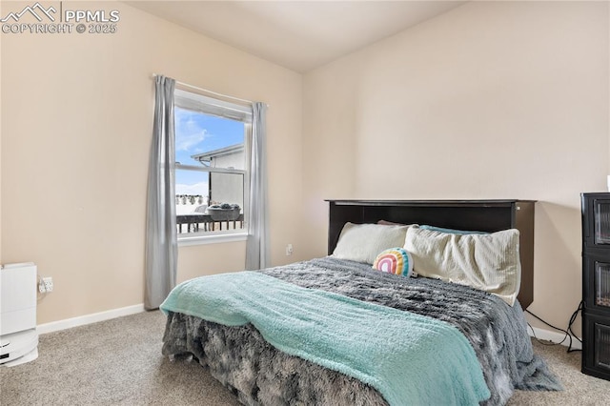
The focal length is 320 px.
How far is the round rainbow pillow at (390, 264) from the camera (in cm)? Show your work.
Edges: (372, 264), (413, 264)
Physical size ≈ 28.2 cm
Size in the image = 413 - 372 = 41 px
Distance = focal length × physical size / size in the image = 320 × 28.2 / 41 = 220.1 cm
